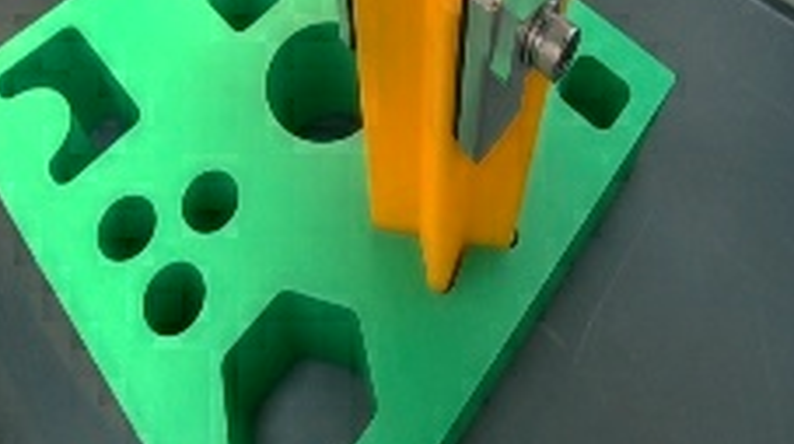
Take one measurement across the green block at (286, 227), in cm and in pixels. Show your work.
Physical span ≈ 24.9 cm
Opposite edges: (4, 45), (500, 366)
Span in pixels = √((500 - 4)² + (366 - 45)²) = 591 px
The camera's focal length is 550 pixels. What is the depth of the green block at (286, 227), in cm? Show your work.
Depth = focal length · physical span / span in pixels = 550 · 24.9 / 591 = 23.2 cm
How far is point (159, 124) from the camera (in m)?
0.236
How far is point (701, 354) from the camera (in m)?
0.246
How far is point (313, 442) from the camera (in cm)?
22.7
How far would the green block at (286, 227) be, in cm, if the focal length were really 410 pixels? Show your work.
Depth = focal length · physical span / span in pixels = 410 · 24.9 / 591 = 17.3 cm
